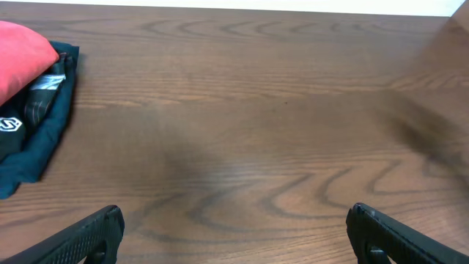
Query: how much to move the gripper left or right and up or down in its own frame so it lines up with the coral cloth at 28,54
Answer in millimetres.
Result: Left by 293 millimetres, then up by 24 millimetres.
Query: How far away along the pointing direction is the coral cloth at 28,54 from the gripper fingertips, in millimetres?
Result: Approximately 273 millimetres.
